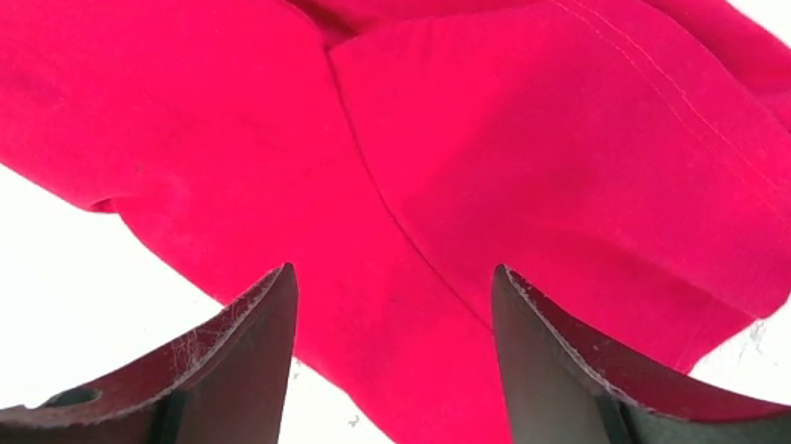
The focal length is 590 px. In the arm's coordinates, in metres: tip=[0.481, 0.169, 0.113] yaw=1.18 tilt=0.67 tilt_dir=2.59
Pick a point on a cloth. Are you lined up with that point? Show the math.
Cloth: pixel (391, 64)
Going straight down, the gripper lands at: (366, 207)
Error right in the picture: about 0.009 m
Error up in the picture: about 0.056 m
Picture right, in the arm's axes = (cos(yaw), sin(yaw)) = (cos(1.18), sin(1.18)) = (0.381, 0.925)
Picture up, in the arm's axes = (-sin(yaw), cos(yaw)) = (-0.925, 0.381)
Move = error right * picture right + error up * picture up = 0.009 * (0.381, 0.925) + 0.056 * (-0.925, 0.381) = (-0.048, 0.030) m
Goal = tip + move = (0.481, 0.169) + (-0.048, 0.030) = (0.433, 0.199) m
Length of the move = sqrt((-0.048)^2 + 0.030^2) = 0.057 m
Lined up (within 0.02 m)? 0.057 >= 0.02, so no
